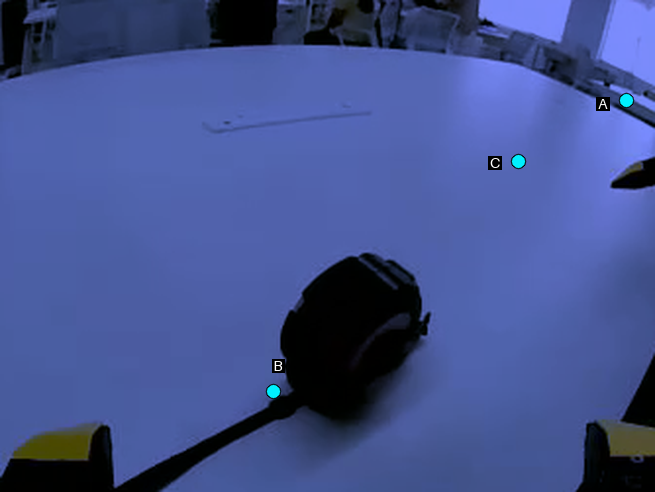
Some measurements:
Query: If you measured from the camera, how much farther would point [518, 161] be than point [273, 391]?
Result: 38.4 cm
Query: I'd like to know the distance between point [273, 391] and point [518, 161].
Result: 57.2 cm
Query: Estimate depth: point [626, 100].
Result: 249.3 cm
